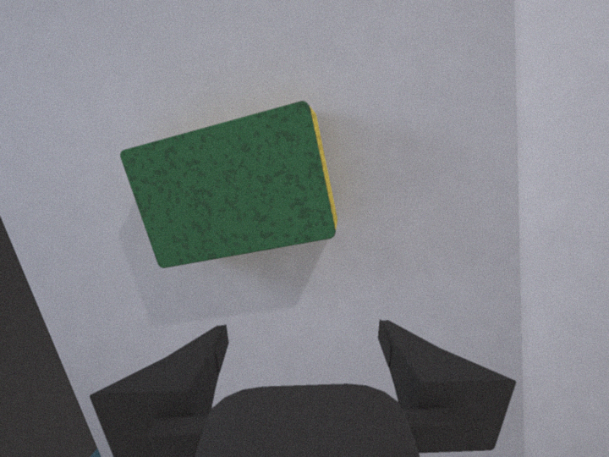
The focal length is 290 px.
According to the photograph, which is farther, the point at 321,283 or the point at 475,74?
the point at 321,283

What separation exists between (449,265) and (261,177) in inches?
4.86

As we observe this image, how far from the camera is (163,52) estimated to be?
0.562 feet

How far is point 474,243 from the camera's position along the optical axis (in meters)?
0.172

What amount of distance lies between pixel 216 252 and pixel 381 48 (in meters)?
0.141

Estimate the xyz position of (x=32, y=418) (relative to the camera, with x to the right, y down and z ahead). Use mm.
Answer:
(-1396, 975, 1499)

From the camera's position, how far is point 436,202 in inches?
6.67

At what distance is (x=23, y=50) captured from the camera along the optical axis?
18.3 centimetres

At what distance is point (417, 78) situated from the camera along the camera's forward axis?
0.510ft

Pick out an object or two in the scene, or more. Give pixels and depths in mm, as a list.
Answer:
- sponge (234, 187): 150 mm

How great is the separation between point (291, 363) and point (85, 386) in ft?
0.602

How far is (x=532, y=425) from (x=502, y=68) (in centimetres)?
22.5

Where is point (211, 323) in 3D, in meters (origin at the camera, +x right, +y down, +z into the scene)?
(-0.068, 0.069, 0.213)

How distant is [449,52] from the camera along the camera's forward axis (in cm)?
15.1

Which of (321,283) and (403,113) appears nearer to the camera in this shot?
(403,113)

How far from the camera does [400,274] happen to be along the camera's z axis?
18.3 cm

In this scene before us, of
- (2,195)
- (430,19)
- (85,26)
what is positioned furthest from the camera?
(2,195)

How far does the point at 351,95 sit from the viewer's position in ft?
0.532
